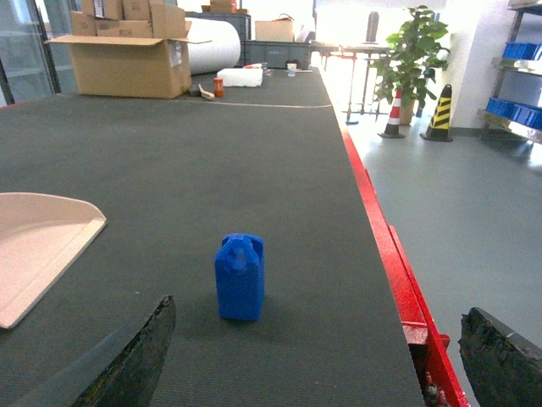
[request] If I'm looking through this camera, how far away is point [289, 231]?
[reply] 21.5 inches, roughly.
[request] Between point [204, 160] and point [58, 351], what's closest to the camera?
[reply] Point [58, 351] is closest.
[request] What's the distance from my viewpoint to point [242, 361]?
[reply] It's 12.7 inches away.
